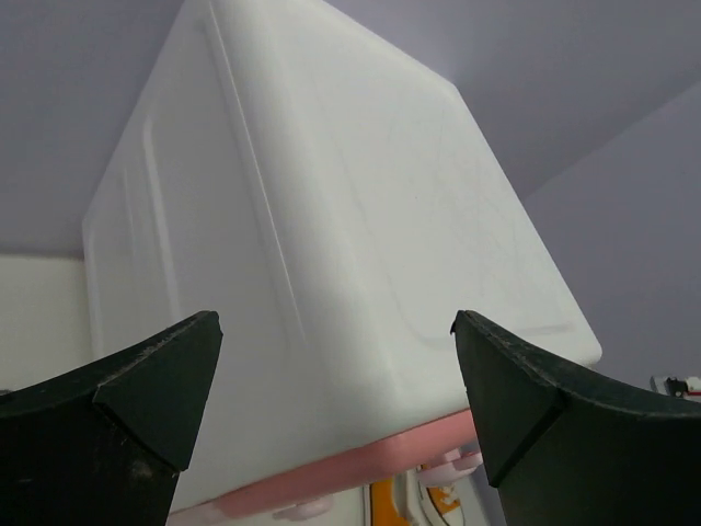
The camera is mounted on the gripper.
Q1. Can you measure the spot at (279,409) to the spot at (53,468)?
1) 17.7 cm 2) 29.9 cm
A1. 1) 17.7 cm

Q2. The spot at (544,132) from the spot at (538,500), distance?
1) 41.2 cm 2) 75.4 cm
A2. 2) 75.4 cm

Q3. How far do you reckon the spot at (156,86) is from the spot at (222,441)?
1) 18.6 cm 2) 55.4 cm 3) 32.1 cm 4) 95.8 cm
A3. 3) 32.1 cm

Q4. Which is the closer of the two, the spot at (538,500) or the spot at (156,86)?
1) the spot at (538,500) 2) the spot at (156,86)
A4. 1) the spot at (538,500)

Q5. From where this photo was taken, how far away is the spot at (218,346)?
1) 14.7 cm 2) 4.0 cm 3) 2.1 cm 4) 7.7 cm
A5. 1) 14.7 cm

